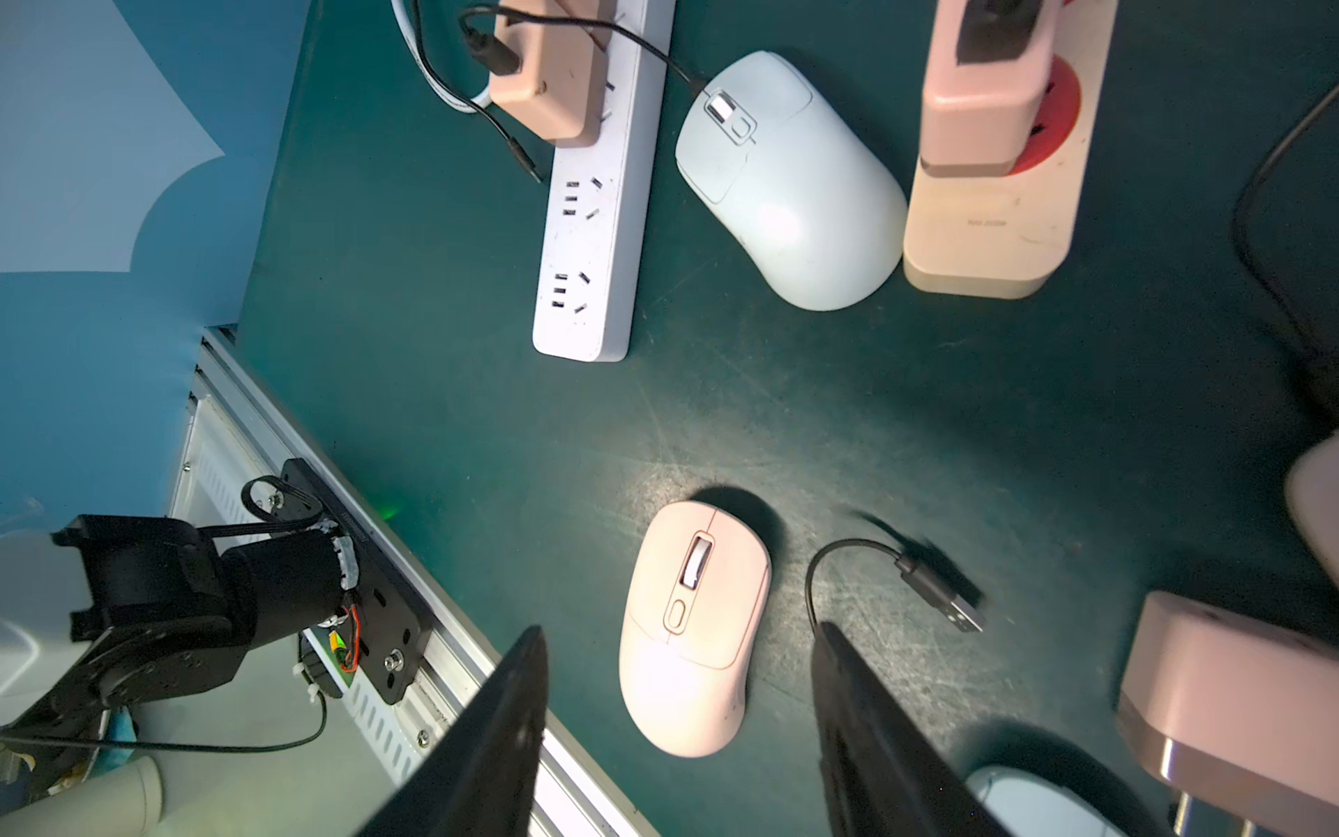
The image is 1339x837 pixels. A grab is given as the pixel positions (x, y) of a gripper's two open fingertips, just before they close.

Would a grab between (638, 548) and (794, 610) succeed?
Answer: Yes

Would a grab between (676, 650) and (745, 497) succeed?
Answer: No

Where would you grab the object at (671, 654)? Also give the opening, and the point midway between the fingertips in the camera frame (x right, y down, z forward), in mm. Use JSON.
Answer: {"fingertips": [[626, 587], [783, 670]], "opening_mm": 81, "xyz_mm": [14, 97, 215]}

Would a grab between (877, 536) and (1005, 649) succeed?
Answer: No

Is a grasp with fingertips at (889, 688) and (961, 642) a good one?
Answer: No

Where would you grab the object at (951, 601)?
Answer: [[884, 635], [995, 541]]

